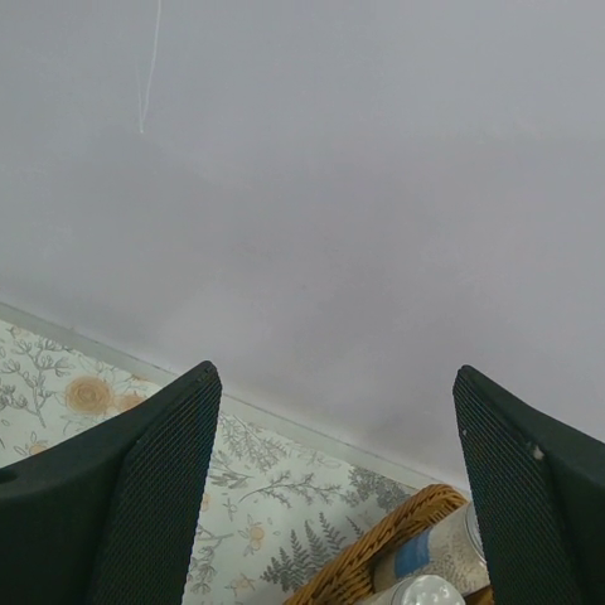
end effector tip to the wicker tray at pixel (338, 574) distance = 340 mm.
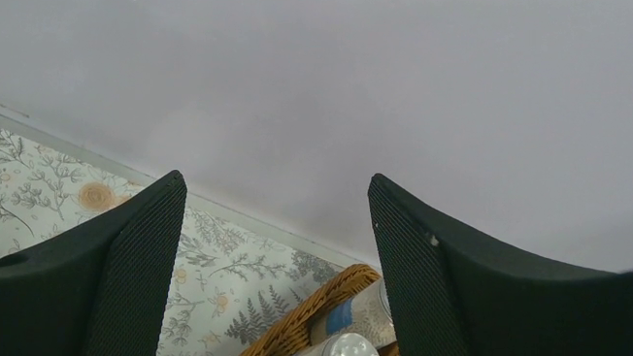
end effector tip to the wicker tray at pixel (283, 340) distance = 362 mm.
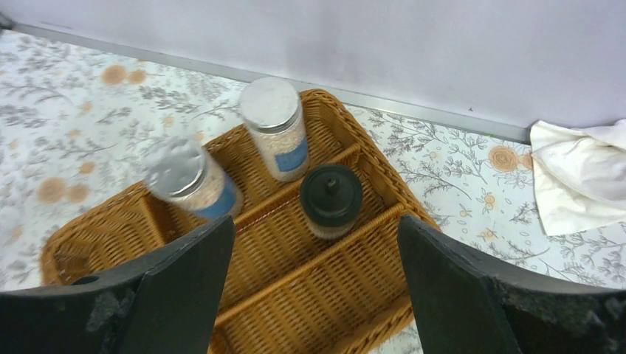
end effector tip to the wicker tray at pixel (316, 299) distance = 265 mm.
